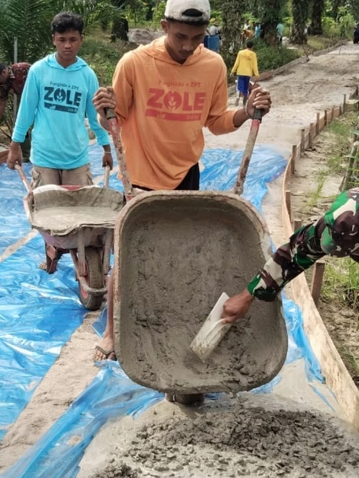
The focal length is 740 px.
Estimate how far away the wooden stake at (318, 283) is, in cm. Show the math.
Edge pixels: (321, 261), (316, 304)
Real size ≈ 23.9 cm
Size in pixels = sqrt((321 - 316)^2 + (304 - 261)^2) = 43 px
Depth = focal length * real size / size in pixels = 740 * 23.9 / 43 = 411.3 cm
